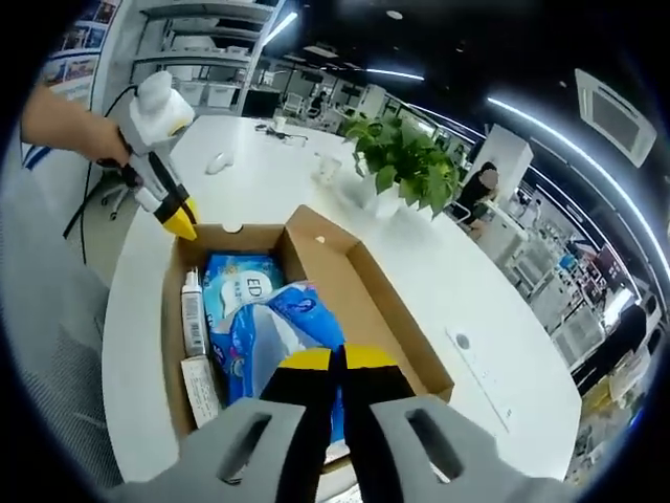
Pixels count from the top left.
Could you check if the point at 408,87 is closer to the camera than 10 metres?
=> yes
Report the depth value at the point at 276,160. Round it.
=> around 75 centimetres
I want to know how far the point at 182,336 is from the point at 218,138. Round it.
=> around 88 centimetres
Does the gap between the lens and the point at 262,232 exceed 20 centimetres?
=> yes
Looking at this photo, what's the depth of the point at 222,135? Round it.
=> around 82 centimetres
